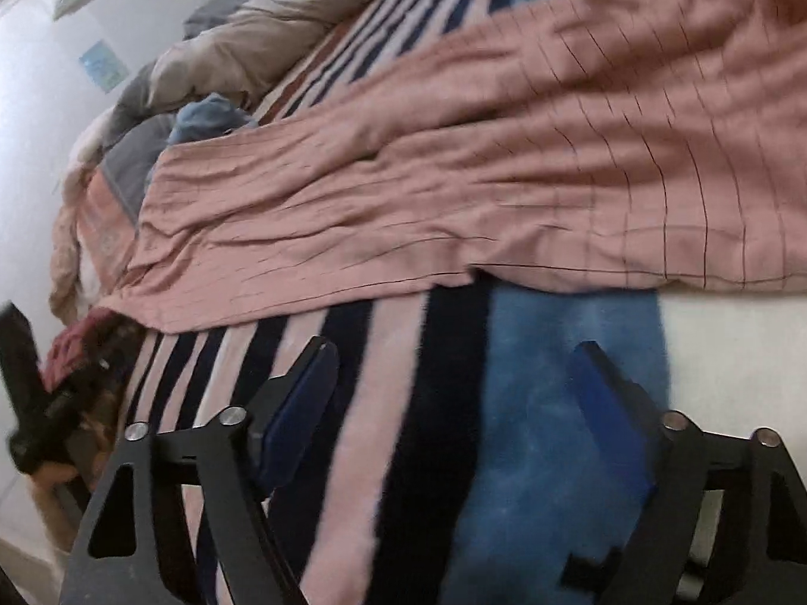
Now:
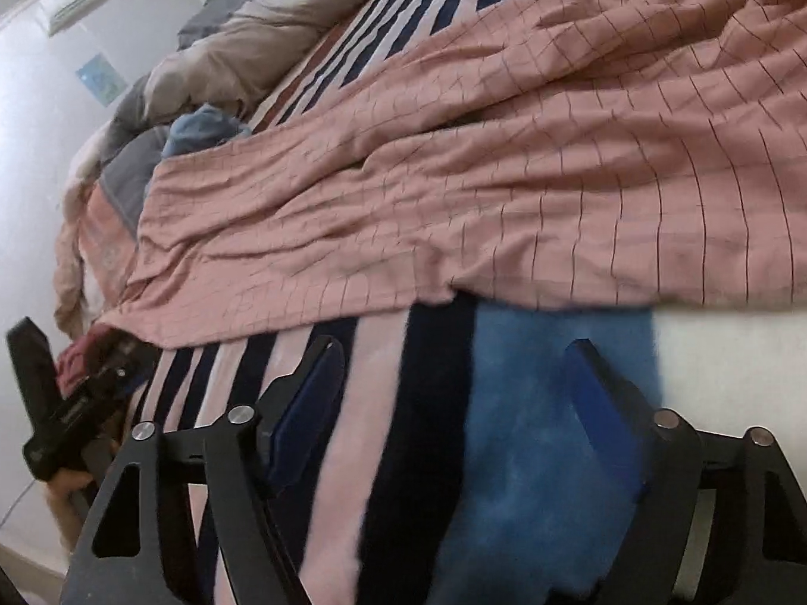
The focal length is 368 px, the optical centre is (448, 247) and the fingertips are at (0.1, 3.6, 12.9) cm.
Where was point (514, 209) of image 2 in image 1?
[530, 201]
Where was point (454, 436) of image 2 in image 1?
[468, 414]
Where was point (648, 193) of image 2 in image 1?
[654, 189]
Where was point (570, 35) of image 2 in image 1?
[583, 43]
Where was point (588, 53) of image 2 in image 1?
[599, 60]
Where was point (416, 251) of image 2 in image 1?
[434, 238]
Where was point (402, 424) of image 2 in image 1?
[419, 403]
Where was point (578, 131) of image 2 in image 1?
[591, 132]
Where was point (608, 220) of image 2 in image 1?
[617, 212]
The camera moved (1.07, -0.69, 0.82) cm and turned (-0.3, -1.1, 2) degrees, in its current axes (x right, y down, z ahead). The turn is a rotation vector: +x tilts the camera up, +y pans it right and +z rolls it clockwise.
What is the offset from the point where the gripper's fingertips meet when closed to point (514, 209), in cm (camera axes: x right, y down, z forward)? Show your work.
Match in image 1: (530, 201)
Lens distortion: small
Corrected for the turn = (530, 201) rotated by (0.3, 1.1, -2) degrees = (536, 196)
Disparity in x = 536 - 514 = 22 px
Pixels from centre = 536 - 448 = 88 px
Depth = (focal length × move right - pixels from centre × move ahead) / disparity = (368 × 1.07 - 88 × 0.82) / 22 = (393.76 - 72.16) / 22 = 321.6 / 22 = 14.6 cm
Right of the camera = (x - centre x) × depth / focal length = (514 - 448) × 14.6 / 368 = 2.6 cm
Down from the camera = (y - centre y) × depth / focal length = (209 - 247) × 14.6 / 368 = -1.5 cm
Offset = (right, down, depth) - fingertips = (2.6, -1.5, 14.6) - (0.1, 3.6, 12.9) = (2.5, -5.1, 1.7) cm
Would closing now pinch that exact spot? no
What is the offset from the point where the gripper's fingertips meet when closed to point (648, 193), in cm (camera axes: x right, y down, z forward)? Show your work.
Match in image 1: (654, 189)
Lens distortion: too large to triangulate
Depth ≈ 11.9 cm
Right of the camera ≈ 7.3 cm
Down from the camera ≈ -2.0 cm
Offset = (right, down, depth) - fingertips = (7.3, -2.0, 11.9) - (0.1, 3.6, 12.9) = (7.2, -5.6, -1.0) cm
Would closing now pinch that exact spot? no
